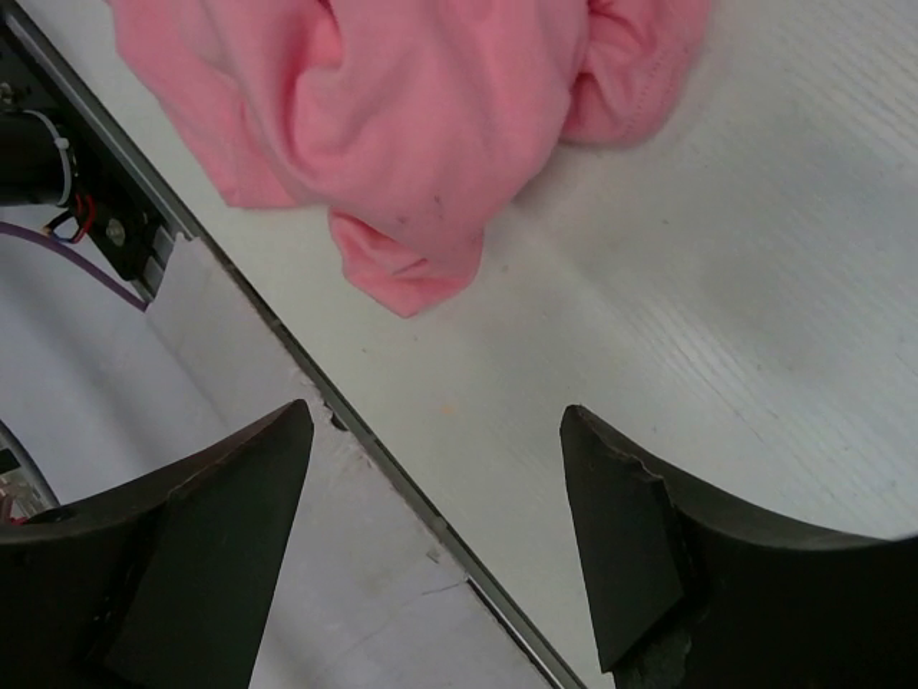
### How far is the pink cloth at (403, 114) displaced sideways from the gripper fingers? Use m. Tell me briefly.
Roughly 0.011 m to the left for the pink cloth.

### If the end effector travels 0.2 m straight along where it's pointed, does it stop short of the pink cloth?
No

